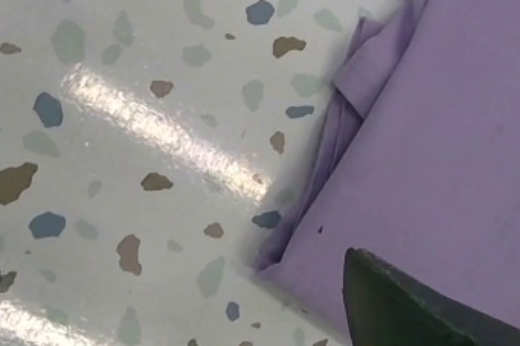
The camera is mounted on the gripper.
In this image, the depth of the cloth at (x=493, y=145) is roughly 0.33 m.
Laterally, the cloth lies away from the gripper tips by 0.17 m to the right.
